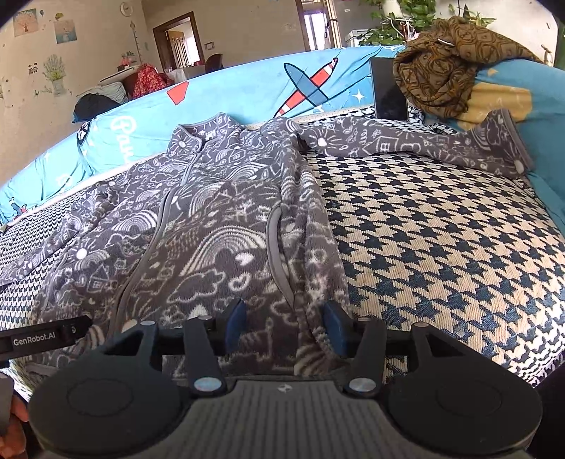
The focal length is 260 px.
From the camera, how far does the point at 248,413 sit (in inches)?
1.84

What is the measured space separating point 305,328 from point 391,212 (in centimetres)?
13.7

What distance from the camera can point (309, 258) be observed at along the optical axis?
17.8cm

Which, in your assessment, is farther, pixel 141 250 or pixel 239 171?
pixel 239 171

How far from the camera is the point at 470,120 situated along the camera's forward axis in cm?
30.3

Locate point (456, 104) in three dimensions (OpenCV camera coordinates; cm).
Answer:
(26.8, -22.0, 30.1)

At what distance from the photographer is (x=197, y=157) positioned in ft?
1.442

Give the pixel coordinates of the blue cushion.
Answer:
(530, 105)

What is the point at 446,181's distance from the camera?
24.4 centimetres

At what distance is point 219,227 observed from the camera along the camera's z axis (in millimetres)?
215

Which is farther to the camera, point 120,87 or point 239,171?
point 120,87

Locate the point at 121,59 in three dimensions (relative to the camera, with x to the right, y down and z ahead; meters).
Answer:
(-1.963, -2.244, 2.116)

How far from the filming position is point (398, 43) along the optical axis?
1040 millimetres

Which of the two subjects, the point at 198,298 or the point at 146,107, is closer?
the point at 198,298

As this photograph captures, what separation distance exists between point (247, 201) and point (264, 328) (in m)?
0.132

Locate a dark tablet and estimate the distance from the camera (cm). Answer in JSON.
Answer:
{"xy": [389, 90], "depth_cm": 47.8}

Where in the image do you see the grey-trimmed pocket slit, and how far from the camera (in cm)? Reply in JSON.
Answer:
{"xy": [277, 253], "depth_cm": 18.9}

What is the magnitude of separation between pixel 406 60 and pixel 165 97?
20.98 inches

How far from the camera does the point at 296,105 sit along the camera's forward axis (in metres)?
0.528

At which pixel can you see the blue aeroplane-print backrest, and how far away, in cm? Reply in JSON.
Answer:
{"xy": [247, 92], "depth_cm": 52.0}

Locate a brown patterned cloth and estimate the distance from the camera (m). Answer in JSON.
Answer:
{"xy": [445, 60], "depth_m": 0.257}

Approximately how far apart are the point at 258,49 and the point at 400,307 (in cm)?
448.7
